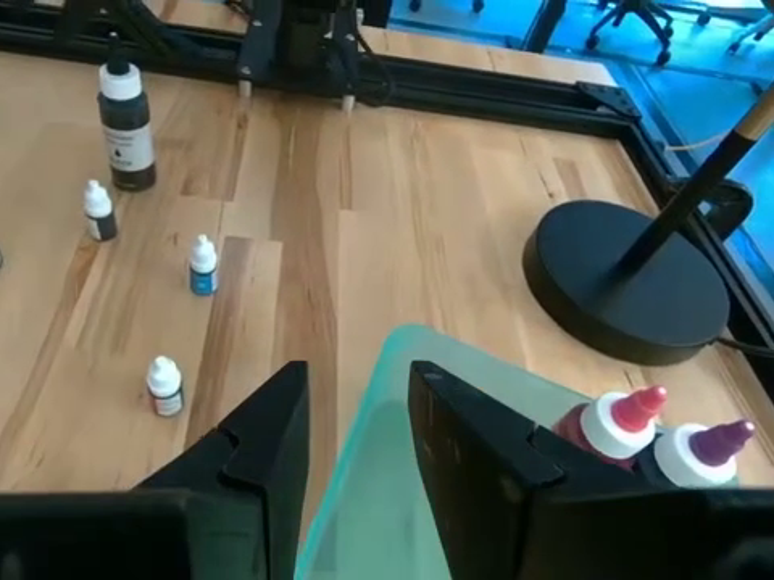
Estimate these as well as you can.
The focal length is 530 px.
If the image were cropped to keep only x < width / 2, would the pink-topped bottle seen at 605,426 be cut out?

yes

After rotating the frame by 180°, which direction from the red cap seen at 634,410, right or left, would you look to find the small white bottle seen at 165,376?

right

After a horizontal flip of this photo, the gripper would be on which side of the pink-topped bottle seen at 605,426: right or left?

right

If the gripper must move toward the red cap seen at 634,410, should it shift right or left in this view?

right

